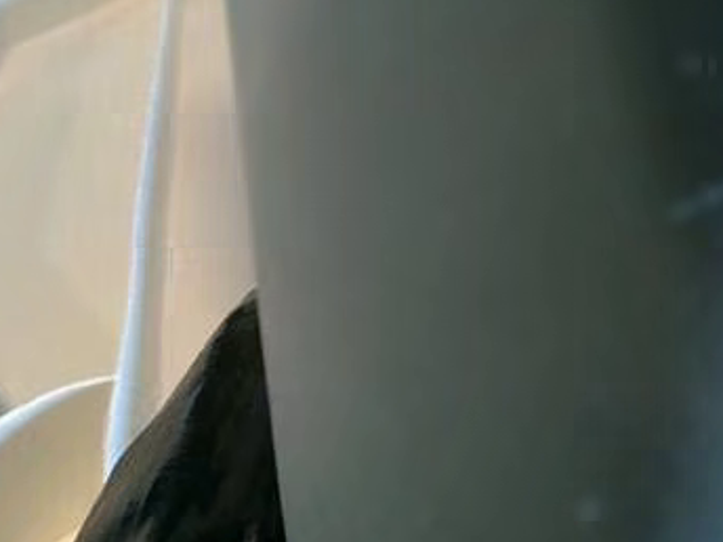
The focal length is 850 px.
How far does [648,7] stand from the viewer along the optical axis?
0.04 m

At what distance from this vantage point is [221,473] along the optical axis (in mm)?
65

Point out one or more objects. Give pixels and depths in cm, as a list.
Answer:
- leg (608, 194): 4.3 cm

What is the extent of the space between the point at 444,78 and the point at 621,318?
1.6cm

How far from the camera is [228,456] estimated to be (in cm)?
6.6

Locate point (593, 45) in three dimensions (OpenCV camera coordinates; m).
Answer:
(0.012, -0.011, 0.041)

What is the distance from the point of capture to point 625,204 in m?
0.04

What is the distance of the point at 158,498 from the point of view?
6.4 cm

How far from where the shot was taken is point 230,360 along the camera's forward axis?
0.07 meters

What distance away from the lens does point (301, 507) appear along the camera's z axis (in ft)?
0.20

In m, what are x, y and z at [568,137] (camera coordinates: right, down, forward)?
(0.011, -0.007, 0.043)

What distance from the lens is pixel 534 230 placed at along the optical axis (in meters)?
0.04
